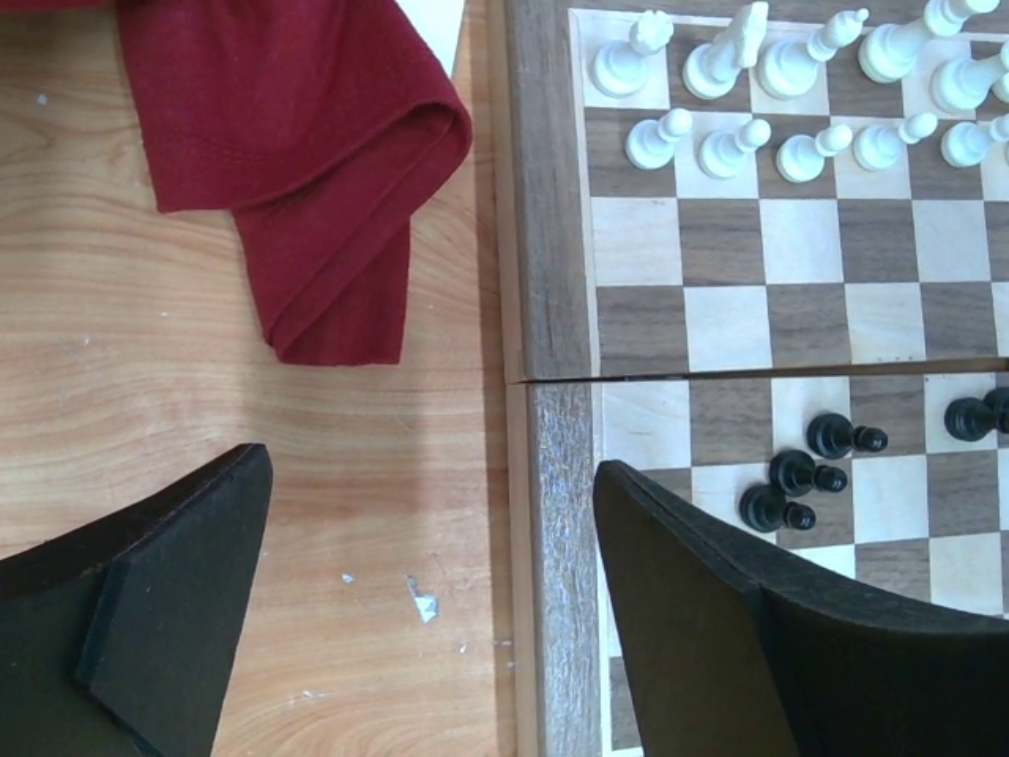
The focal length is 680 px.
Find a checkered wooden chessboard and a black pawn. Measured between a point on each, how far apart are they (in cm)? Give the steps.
Checkered wooden chessboard: at (915, 261), depth ≈ 24.0 cm
Black pawn: at (831, 434), depth ≈ 22.6 cm
Offset in the image plane ≈ 7.2 cm
Depth offset = 24.0 − 22.6 = 1.4 cm
Total distance = √(offset in the image plane² + depth offset²) = √(7.2² + 1.4²) = 7.3 cm
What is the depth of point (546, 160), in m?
0.218
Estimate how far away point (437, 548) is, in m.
0.235
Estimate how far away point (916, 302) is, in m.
0.239
